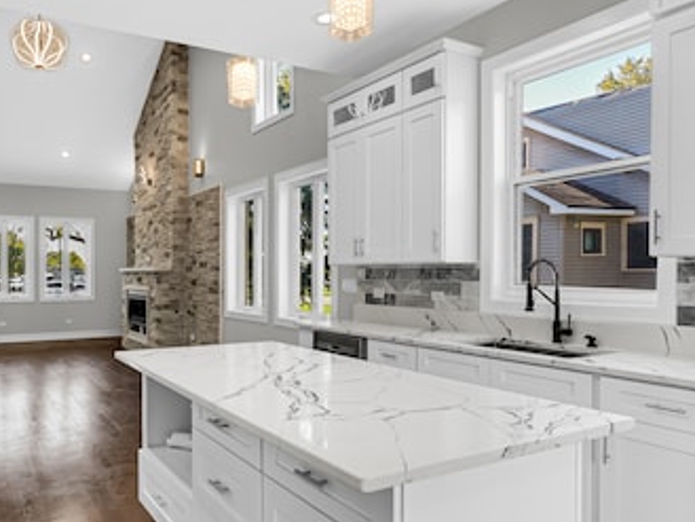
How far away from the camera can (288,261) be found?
6.02m

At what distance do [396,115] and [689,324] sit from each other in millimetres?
2092

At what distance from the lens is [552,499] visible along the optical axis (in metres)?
1.45

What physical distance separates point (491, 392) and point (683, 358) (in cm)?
144

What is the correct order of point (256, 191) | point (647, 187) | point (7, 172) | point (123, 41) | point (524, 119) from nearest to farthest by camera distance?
point (647, 187)
point (524, 119)
point (256, 191)
point (123, 41)
point (7, 172)

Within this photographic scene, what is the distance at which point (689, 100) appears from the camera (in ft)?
8.78

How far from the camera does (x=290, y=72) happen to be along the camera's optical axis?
5.94m

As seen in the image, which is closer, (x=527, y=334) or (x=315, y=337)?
(x=527, y=334)

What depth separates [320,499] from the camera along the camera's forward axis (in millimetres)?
1385

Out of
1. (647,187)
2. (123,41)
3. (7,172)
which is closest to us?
(647,187)

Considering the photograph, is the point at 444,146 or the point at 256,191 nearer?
the point at 444,146

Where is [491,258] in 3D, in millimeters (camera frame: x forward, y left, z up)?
(3877, -855, -5)

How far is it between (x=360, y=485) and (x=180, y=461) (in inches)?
64.5

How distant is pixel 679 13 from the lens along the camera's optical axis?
2.73m

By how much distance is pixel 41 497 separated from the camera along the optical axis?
301 cm

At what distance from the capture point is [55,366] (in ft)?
24.9

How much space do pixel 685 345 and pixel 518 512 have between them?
6.22 ft

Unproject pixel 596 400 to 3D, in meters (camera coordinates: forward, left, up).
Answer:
(2.53, -0.98, -0.57)

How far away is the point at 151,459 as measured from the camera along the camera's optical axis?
2.53m

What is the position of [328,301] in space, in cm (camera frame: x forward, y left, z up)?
(555, 20, -39)

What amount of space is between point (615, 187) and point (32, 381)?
6181mm

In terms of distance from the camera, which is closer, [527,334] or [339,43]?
[527,334]

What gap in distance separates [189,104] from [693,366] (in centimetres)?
678
